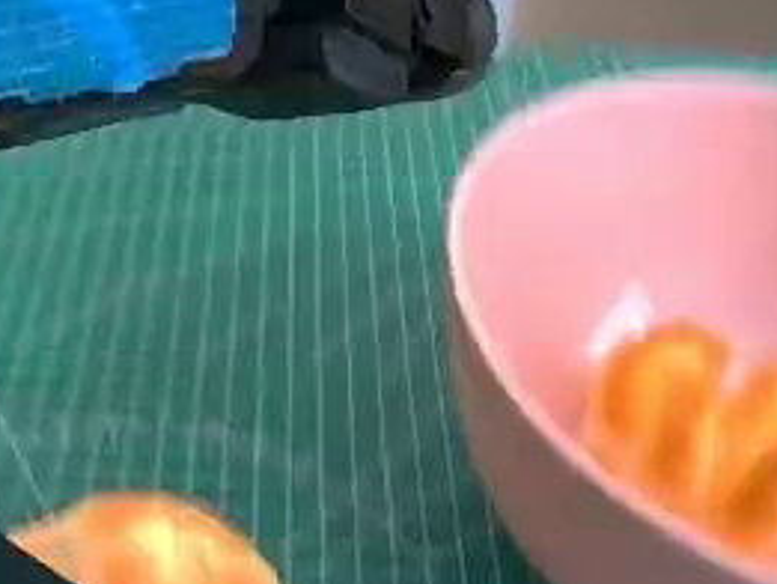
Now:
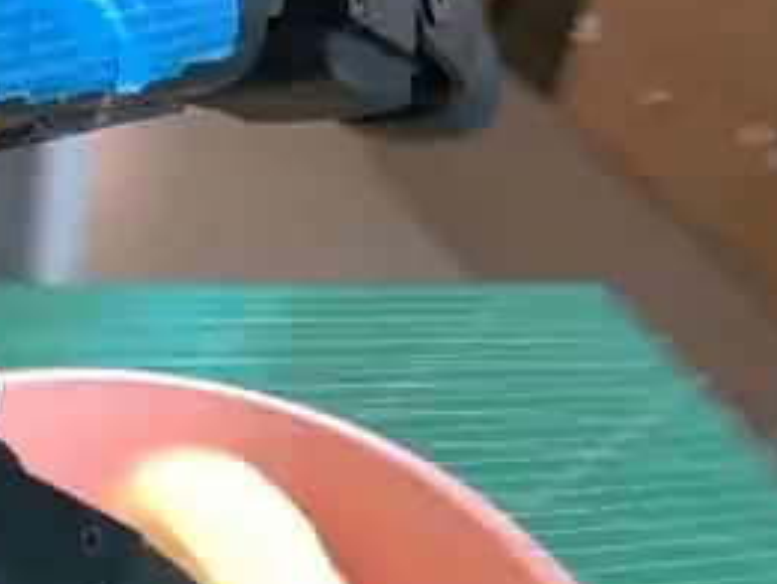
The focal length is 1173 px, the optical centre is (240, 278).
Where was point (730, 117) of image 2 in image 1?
out of view
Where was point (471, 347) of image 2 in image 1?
out of view
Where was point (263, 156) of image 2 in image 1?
out of view
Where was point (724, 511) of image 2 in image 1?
out of view
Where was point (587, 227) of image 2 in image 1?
out of view
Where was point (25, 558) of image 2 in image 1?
on the gripper
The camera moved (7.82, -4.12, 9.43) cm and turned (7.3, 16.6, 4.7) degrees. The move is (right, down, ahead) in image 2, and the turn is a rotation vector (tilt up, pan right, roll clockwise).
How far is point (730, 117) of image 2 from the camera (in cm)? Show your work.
Same point in image 1: out of view, so can't triangulate
Depth by eye ≈ 195.0 cm
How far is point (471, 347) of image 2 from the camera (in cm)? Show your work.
Same point in image 1: out of view, so can't triangulate
Depth by eye ≈ 49.9 cm
